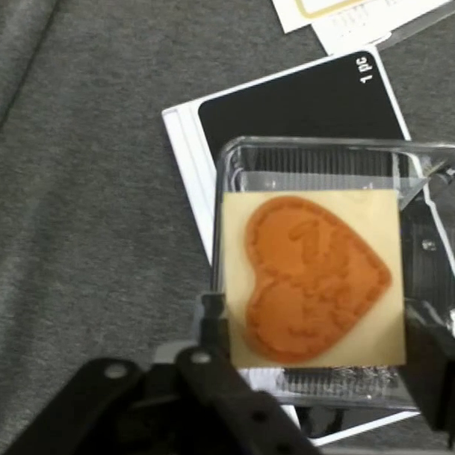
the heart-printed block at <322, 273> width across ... 4 cm
